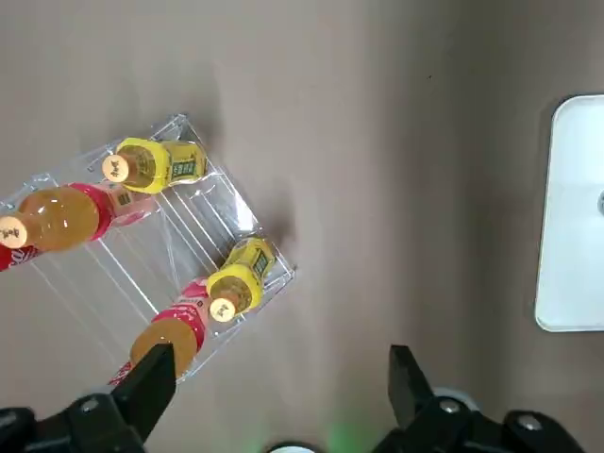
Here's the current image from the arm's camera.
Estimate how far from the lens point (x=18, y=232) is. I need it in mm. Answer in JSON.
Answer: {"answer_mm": 313}
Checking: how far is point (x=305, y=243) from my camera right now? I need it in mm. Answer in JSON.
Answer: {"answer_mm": 609}
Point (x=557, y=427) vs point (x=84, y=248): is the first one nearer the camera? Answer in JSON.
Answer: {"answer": true}
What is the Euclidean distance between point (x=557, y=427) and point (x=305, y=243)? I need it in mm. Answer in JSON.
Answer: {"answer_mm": 524}
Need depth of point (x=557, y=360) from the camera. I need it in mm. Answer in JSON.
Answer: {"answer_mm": 635}
